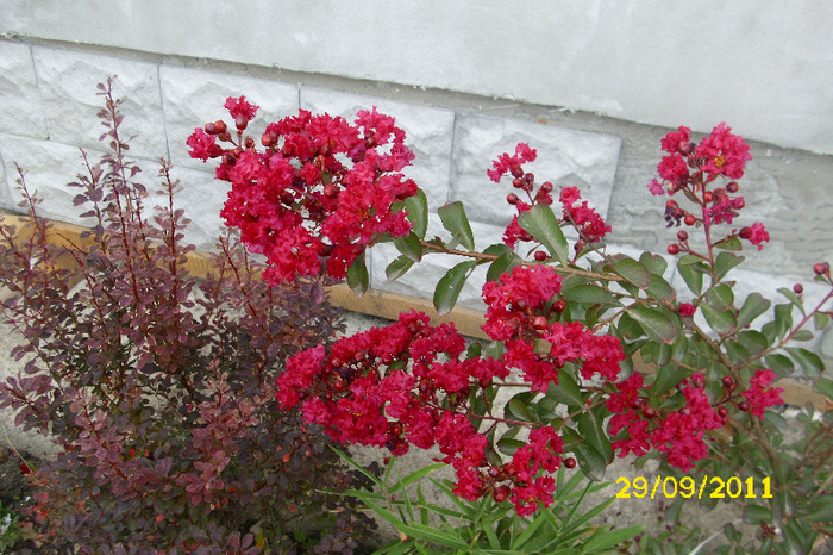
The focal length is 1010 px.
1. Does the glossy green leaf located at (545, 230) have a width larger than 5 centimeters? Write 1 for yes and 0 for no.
0
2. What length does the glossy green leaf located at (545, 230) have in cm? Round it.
The overall length of the glossy green leaf located at (545, 230) works out to 6 centimeters.
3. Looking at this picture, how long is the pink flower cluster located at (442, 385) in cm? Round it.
From one end to the other, the pink flower cluster located at (442, 385) is roughly 32 centimeters.
